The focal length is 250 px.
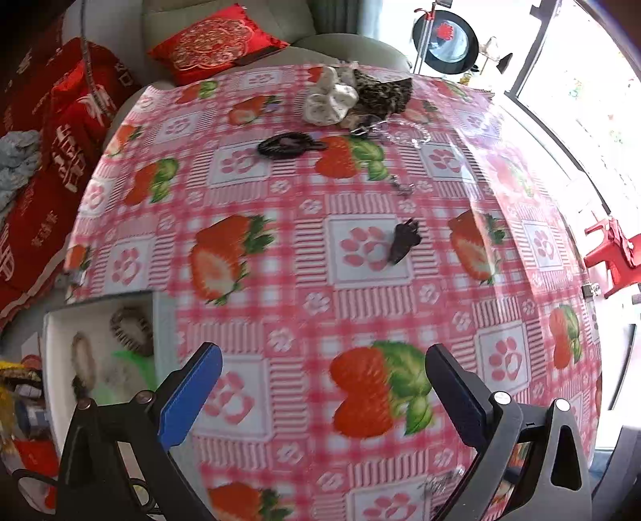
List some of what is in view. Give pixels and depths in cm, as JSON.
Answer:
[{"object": "dark patterned scrunchie", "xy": [383, 96], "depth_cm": 26.8}, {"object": "white scrunchie", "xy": [331, 98], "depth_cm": 25.0}]

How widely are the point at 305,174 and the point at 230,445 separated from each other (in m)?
0.264

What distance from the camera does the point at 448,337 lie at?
0.618 ft

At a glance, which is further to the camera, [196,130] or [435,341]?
[196,130]

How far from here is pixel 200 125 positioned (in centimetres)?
28.7

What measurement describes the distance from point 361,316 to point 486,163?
0.944 feet

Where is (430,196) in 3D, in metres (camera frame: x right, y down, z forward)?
(0.117, -0.084, 0.241)

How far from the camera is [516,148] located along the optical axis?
0.297m

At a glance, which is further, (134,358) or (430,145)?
(430,145)

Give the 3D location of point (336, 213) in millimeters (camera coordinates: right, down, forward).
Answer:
(12, -57, 228)

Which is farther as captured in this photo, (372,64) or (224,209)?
(372,64)

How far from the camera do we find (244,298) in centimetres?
19.7

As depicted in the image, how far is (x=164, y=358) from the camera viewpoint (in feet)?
0.495

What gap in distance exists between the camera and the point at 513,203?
24.6cm

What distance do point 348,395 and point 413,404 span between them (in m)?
0.054

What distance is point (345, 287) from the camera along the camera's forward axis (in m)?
0.203

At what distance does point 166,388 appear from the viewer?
0.067 meters

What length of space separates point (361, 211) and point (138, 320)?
23.3 cm
